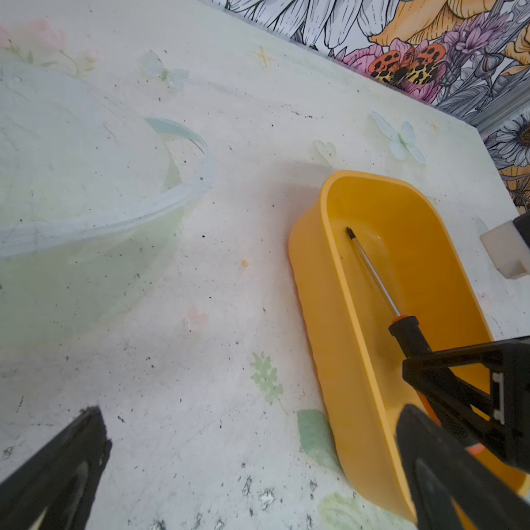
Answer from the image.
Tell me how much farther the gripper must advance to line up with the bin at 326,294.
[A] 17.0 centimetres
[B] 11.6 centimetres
[B]
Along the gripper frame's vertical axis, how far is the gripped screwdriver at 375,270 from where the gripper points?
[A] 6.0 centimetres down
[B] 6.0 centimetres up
[A]
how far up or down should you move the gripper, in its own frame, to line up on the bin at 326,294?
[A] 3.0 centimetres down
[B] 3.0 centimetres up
[A]
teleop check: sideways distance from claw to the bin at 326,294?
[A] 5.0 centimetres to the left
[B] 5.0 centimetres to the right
[B]
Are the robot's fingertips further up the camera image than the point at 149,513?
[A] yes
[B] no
[A]
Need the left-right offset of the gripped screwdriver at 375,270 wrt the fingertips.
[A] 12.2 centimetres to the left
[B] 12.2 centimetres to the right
[B]
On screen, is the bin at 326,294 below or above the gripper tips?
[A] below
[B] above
[B]
